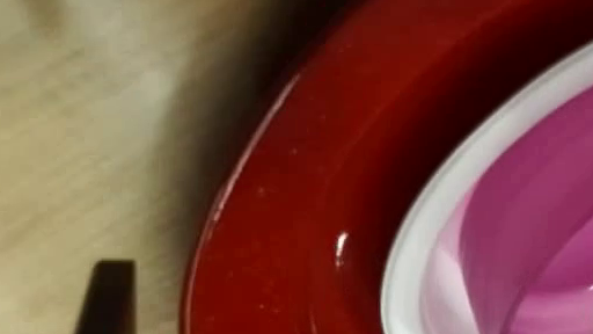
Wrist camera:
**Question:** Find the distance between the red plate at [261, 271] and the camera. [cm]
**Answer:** 22.3 cm

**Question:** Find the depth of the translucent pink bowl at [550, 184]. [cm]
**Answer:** 21.6 cm

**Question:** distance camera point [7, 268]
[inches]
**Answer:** 8.6 in

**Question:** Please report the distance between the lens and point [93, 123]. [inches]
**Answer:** 8.0 in

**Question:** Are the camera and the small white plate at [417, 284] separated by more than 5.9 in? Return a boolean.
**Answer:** True

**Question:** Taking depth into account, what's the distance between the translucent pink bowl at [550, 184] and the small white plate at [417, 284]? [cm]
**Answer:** 4.7 cm

